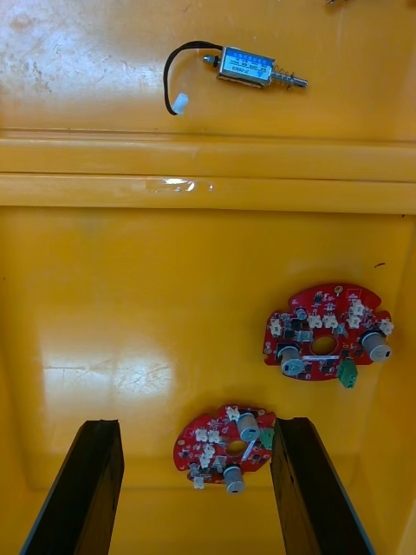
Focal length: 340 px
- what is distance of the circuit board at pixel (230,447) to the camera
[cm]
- 28.8 cm
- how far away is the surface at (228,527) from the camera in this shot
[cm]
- 29.8 cm
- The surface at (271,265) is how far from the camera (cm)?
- 24.1 cm
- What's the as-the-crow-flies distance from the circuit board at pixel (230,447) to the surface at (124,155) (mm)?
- 250 mm
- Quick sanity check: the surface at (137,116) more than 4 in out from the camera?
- yes
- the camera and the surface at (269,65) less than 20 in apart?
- yes
